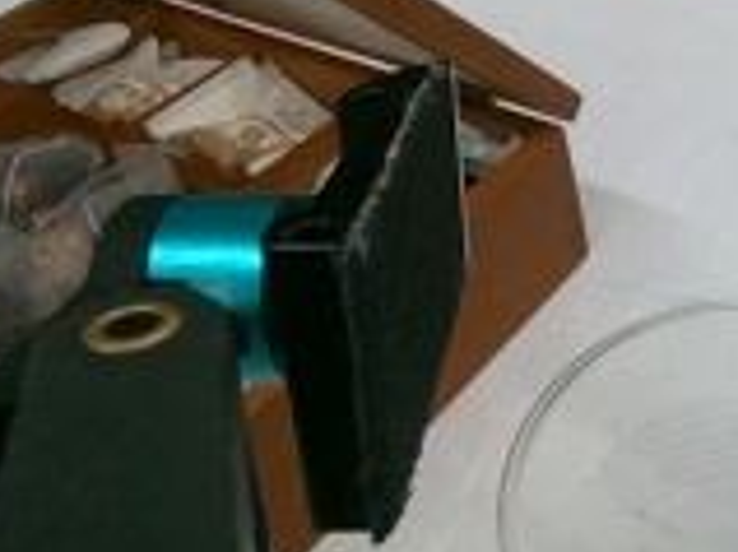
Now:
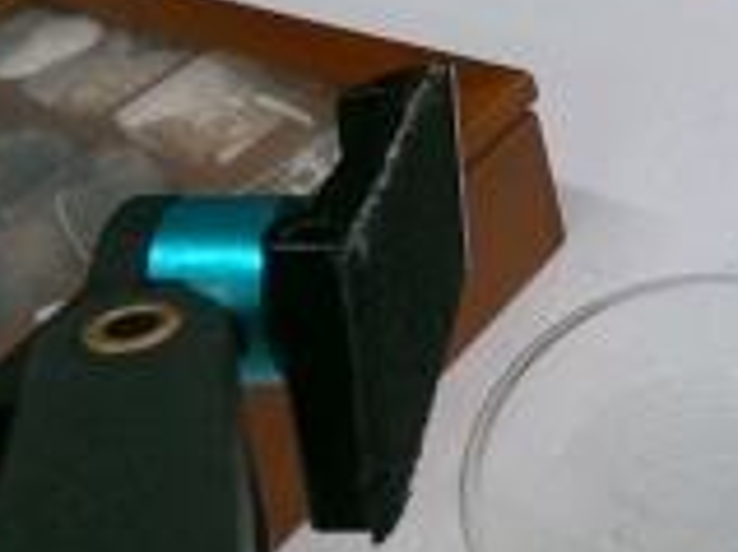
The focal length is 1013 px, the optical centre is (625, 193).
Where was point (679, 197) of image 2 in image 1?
[702, 213]
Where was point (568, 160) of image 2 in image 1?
[592, 173]
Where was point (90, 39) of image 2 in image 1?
[120, 45]
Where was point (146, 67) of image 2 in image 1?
[176, 75]
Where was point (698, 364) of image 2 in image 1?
[729, 389]
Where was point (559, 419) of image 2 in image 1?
[592, 443]
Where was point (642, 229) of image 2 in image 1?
[665, 245]
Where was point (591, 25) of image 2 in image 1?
[614, 38]
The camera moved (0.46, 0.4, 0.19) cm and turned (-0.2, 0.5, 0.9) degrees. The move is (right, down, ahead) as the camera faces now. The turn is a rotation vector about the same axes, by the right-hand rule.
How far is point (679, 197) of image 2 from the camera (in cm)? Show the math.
In image 1: (702, 213)
Lens distortion: small
Without the rotation = (702, 213) rotated by (0.2, -0.5, -0.9) degrees = (693, 208)
Shift in x = 693 - 679 = 14 px
Pixels from centre = 693 - 625 = 68 px
Depth = (focal length * move right - pixels from centre * move ahead) / shift = (1013 * 0.46 - 68 * 0.19) / 14 = (465.98 - 12.92) / 14 = 453.06 / 14 = 32.4 cm
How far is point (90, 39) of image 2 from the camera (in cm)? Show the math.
In image 1: (120, 45)
Lens distortion: small
Without the rotation = (120, 45) rotated by (0.2, -0.5, -0.9) degrees = (106, 49)
Shift in x = 106 - 90 = 16 px
Pixels from centre = 106 - 625 = -519 px
Depth = (focal length * move right - pixels from centre * move ahead) / shift = (1013 * 0.46 - (-519) * 0.19) / 16 = (465.98 - (-98.61)) / 16 = 564.59 / 16 = 35.3 cm
